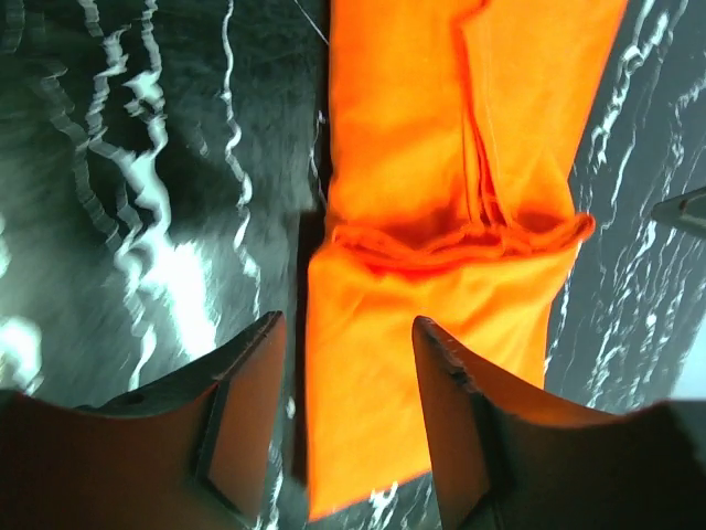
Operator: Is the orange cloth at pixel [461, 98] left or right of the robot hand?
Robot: Right
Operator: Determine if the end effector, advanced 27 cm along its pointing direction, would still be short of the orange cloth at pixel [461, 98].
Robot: No
